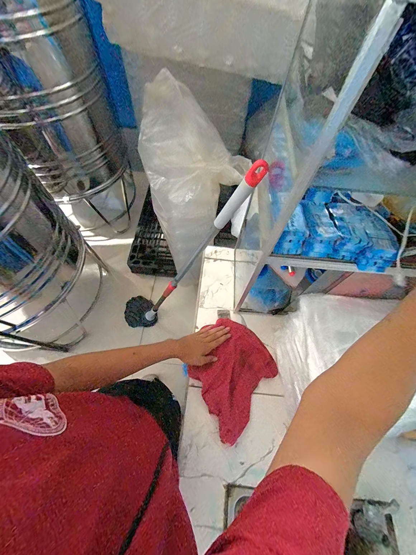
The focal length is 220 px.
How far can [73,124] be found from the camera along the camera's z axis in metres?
1.09

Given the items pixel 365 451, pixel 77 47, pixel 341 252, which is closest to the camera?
pixel 365 451

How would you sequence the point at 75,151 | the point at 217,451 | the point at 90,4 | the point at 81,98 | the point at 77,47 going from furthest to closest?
the point at 75,151
the point at 81,98
the point at 77,47
the point at 90,4
the point at 217,451

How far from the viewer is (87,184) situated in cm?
152.0

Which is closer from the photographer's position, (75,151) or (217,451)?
(217,451)

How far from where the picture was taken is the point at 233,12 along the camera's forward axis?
0.72 m

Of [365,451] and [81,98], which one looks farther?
[81,98]

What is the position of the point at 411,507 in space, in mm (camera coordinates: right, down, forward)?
(452, 510, 486)

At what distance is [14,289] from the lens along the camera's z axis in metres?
0.85

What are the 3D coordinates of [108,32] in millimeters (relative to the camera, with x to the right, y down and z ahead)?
(-389, -956, 854)

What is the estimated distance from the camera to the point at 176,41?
0.81m

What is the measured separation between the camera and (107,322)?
149.1 cm

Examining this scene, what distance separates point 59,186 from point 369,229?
1.58 meters

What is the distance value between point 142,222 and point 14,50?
1.01m

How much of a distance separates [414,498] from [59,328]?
151.4 centimetres

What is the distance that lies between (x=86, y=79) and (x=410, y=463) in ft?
5.76

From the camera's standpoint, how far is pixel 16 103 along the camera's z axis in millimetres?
933

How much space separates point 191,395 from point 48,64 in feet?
4.65

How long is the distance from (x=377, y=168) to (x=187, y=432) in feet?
2.08

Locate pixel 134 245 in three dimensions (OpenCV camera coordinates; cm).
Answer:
(-52.5, -22.7, 156.6)

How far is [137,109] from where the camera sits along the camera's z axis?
124.5cm

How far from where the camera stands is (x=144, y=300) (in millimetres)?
1465

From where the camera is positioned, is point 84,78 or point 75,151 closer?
point 84,78
